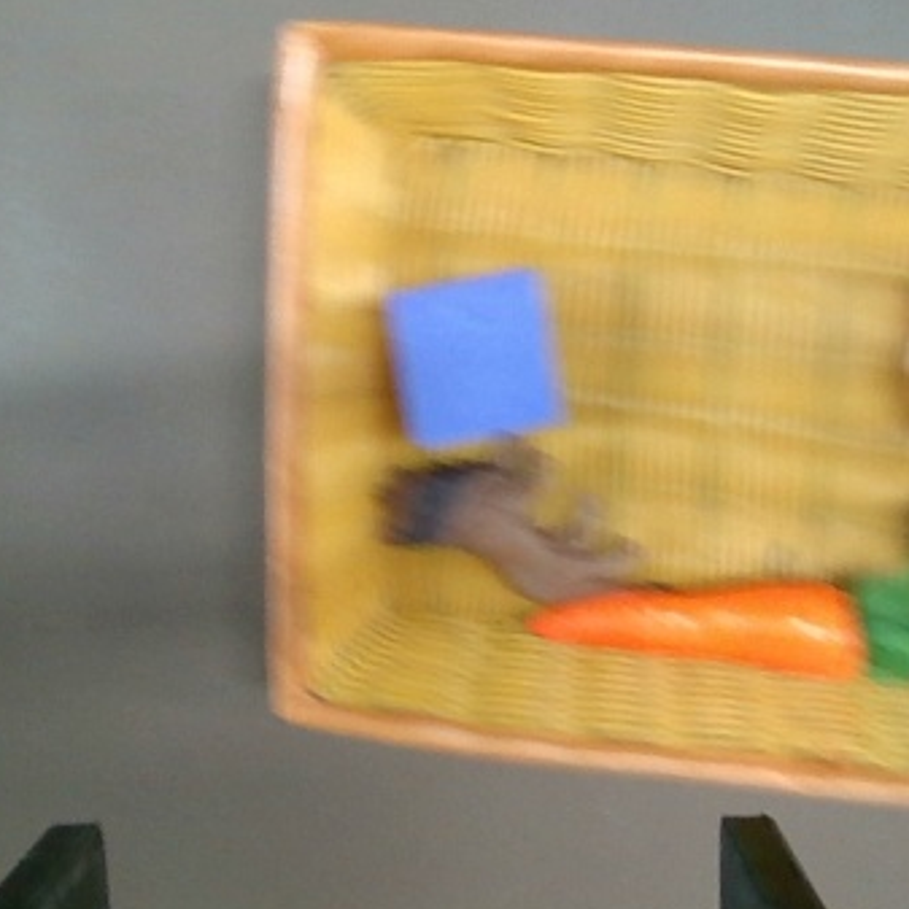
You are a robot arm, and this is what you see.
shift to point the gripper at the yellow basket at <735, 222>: 12.2 cm to the right, 12.6 cm up
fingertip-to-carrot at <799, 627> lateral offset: 14.9 cm to the right
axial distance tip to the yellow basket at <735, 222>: 30.5 cm
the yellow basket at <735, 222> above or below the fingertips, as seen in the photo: above
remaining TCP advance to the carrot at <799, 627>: 28.2 cm
